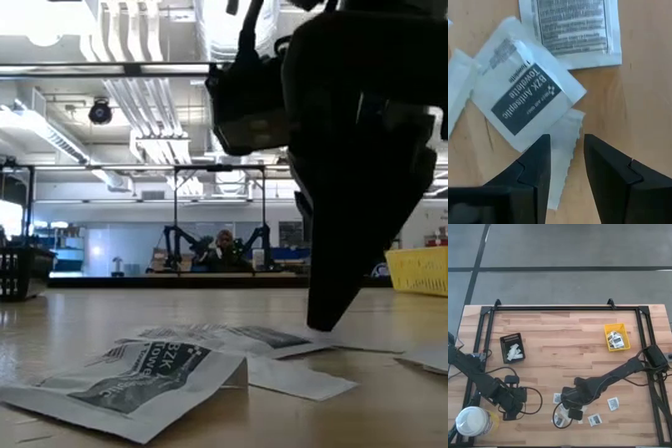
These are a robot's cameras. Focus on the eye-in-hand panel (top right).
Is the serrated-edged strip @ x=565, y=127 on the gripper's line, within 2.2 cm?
Yes
